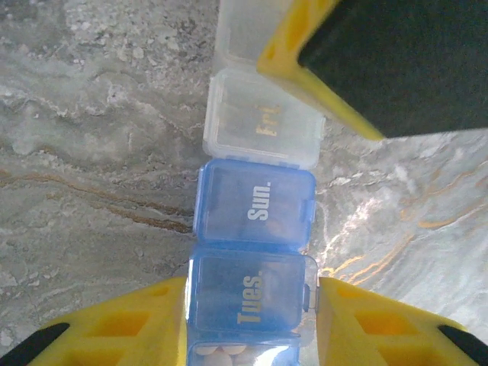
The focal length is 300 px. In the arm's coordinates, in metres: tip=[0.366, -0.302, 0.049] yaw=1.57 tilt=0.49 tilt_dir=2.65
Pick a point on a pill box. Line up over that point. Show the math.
Pill box: pixel (255, 201)
Where the gripper would land: (251, 296)
Error right in the picture ≈ 0.003 m
Error up in the picture ≈ 0.029 m
Picture right, in the arm's axes = (cos(yaw), sin(yaw)) = (cos(1.57), sin(1.57)) = (0.001, 1.000)
Picture up, in the arm's axes = (-sin(yaw), cos(yaw)) = (-1.000, 0.001)
Move = error right × picture right + error up × picture up = 0.003 × (0.001, 1.000) + 0.029 × (-1.000, 0.001) = (-0.029, 0.003) m
Target = tip + move = (0.366, -0.302) + (-0.029, 0.003) = (0.337, -0.299) m
Length of the move = √((-0.029)² + 0.003²) = 0.029 m
Lined up before moving (within 0.02 m)? 0.029 ≥ 0.02, so no
